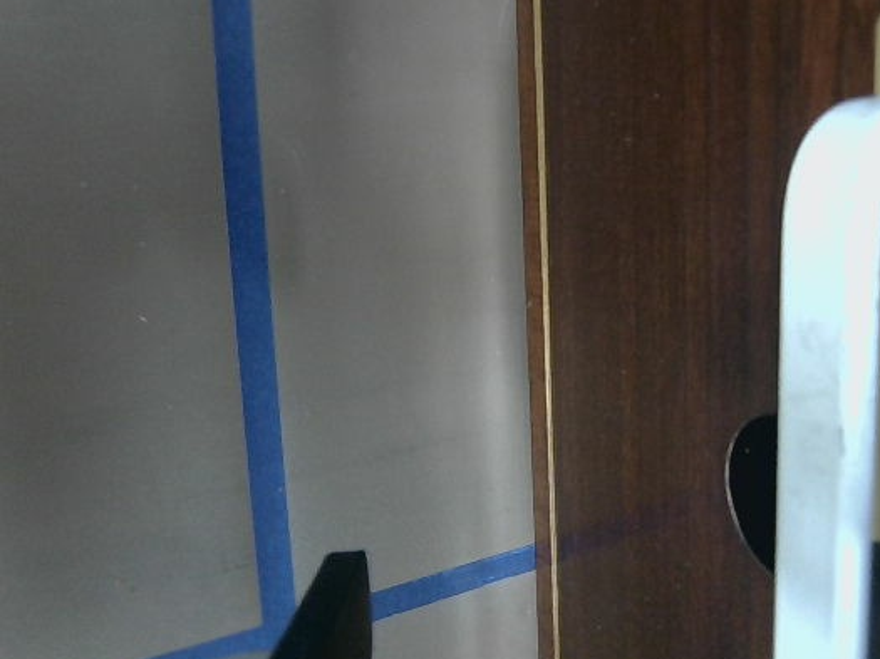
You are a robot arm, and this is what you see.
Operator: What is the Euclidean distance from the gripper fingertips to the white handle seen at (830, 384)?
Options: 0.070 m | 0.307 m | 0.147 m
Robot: 0.070 m
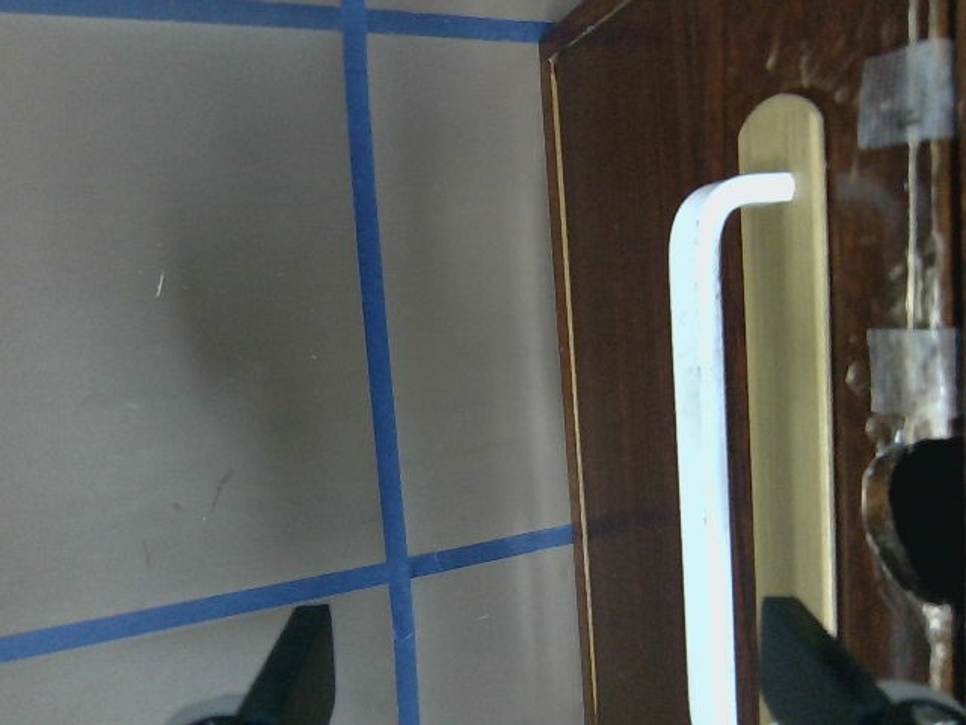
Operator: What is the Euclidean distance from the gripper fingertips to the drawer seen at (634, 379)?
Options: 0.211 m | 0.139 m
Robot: 0.139 m
